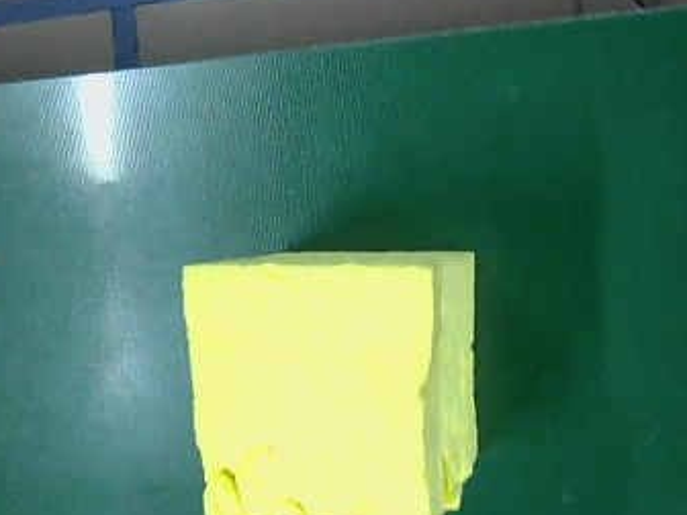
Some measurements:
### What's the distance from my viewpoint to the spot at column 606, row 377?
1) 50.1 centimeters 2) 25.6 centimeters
2

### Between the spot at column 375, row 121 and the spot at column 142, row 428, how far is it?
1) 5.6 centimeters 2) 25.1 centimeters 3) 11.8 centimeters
3

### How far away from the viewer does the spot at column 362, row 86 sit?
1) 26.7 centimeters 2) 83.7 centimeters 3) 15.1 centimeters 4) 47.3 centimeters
1

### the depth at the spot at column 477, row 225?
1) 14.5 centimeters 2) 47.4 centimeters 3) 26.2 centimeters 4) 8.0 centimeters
3

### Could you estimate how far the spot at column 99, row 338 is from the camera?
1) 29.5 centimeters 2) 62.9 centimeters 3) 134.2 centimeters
1

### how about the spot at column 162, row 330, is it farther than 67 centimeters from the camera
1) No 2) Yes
1

